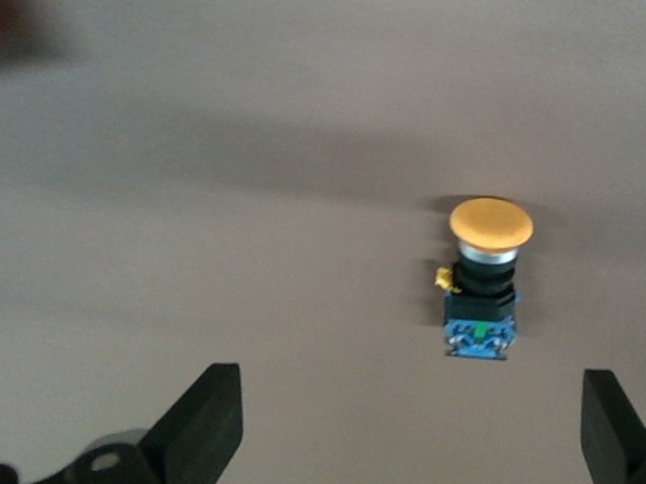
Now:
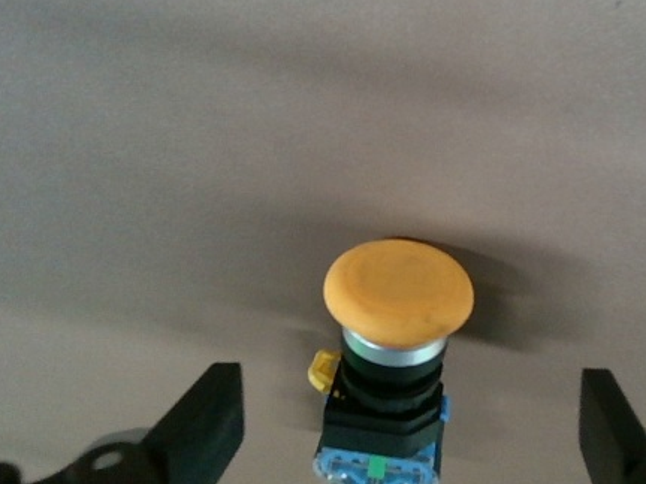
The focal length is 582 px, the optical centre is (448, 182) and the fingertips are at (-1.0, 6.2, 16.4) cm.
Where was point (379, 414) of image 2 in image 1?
[481, 295]
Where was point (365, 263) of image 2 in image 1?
[473, 208]
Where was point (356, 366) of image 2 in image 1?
[467, 265]
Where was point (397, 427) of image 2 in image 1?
[492, 302]
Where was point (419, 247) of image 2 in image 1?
[502, 201]
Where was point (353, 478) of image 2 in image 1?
[466, 339]
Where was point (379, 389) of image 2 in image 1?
[481, 279]
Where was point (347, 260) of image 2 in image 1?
[463, 207]
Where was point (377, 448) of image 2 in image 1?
[481, 317]
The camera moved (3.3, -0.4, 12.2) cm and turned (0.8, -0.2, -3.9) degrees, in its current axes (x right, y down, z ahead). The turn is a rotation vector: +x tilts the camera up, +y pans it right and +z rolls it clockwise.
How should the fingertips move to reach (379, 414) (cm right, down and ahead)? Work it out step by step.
Same point in image 1: (481, 295)
Lens distortion: small
Corrected for the turn = (481, 295) rotated by (-0.8, 0.2, 3.9) degrees = (475, 306)
Disparity in y = 306 - 414 = -108 px
Pixels from centre = 306 - 182 = 124 px
Depth = (focal length * move down - pixels from centre * move ahead) / disparity = (582 * (-0.4) - 124 * 12.2) / (-108) = (-232.8 - 1512.8) / (-108) = -1745.6 / (-108) = 16.2 cm
Right of the camera = (x - centre x) * depth / focal length = (379 - 448) * 16.2 / 582 = -1.9 cm
Down from the camera = (y - centre y) * depth / focal length = (414 - 182) * 16.2 / 582 = 6.5 cm
From the fingertips = (right, down, depth) - fingertips = (-1.9, 6.5, 16.2) - (-1.0, 6.2, 16.4) = (-0.9, 0.3, -0.2) cm
If I closed now, would that point be between the fingertips? yes
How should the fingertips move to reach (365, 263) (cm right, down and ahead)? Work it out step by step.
Same point in image 1: (473, 208)
Lens distortion: small
Corrected for the turn = (473, 208) rotated by (-0.8, 0.2, 3.9) degrees = (473, 218)
Disparity in x = 473 - 365 = 108 px
Pixels from centre = 473 - 448 = 25 px
Depth = (focal length * move right - pixels from centre * move ahead) / disparity = (582 * 3.3 - 25 * 12.2) / 108 = (1920.6 - 305) / 108 = 1615.6 / 108 = 15.0 cm
Right of the camera = (x - centre x) * depth / focal length = (365 - 448) * 15.0 / 582 = -2.1 cm
Down from the camera = (y - centre y) * depth / focal length = (263 - 182) * 15.0 / 582 = 2.1 cm
From the fingertips = (right, down, depth) - fingertips = (-2.1, 2.1, 15.0) - (-1.0, 6.2, 16.4) = (-1.1, -4.1, -1.4) cm
If I closed now, would that point be between the fingertips? no
